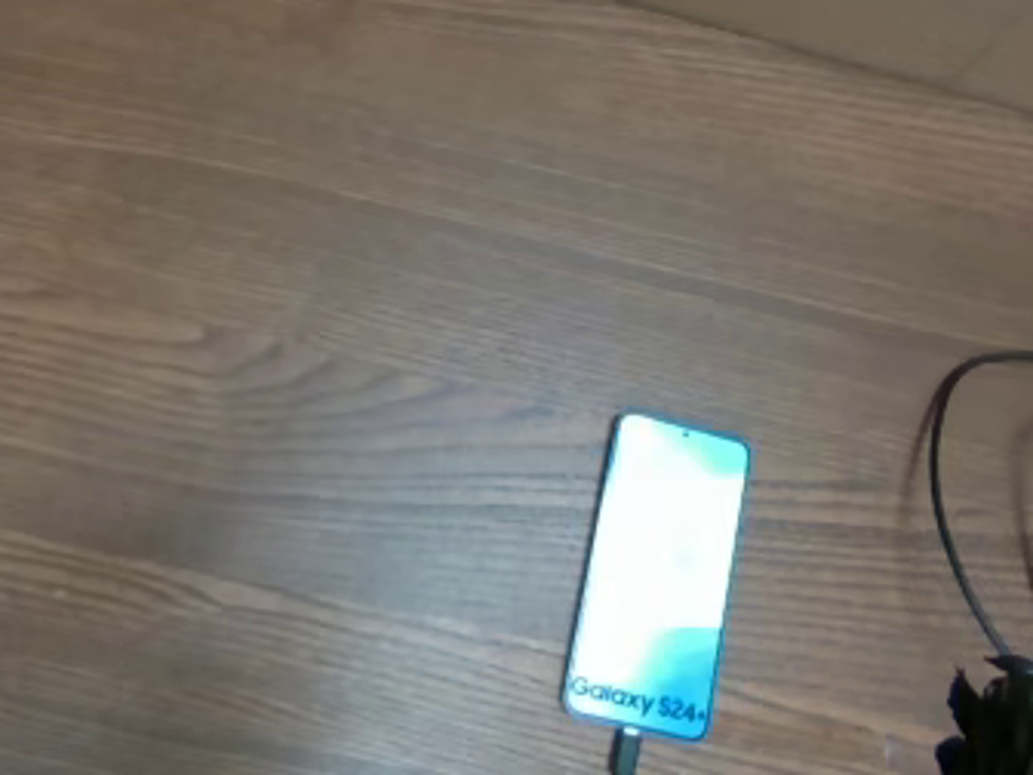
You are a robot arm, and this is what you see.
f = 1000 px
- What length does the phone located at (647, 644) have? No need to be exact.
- The actual length of the phone located at (647, 644) is close to 16 centimetres.
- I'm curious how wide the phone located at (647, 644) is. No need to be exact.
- To fit around the phone located at (647, 644), the fingers should spread 7 centimetres.
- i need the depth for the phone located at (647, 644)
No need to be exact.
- In camera coordinates, the phone located at (647, 644) has a depth of 50 centimetres.
